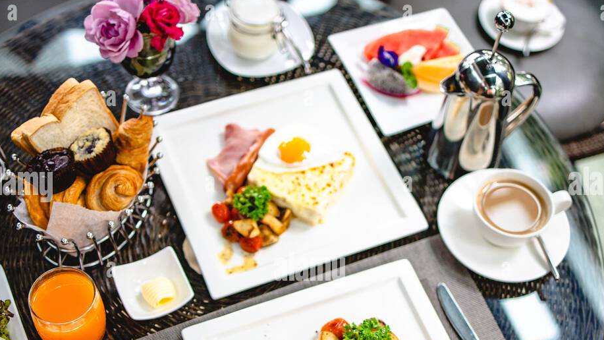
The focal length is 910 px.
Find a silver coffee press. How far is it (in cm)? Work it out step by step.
Location: (479, 109)
Edge pixels: (448, 176), (514, 17)
Span in pixels = √((514 − 448)² + (176 − 17)²) = 172 px
Real span ≈ 20.5 cm
Depth = focal length × real span / span in pixels = 910 × 20.5 / 172 = 108.5 cm
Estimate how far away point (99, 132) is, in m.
1.022
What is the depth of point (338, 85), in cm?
119.5
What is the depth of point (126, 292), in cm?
102.9
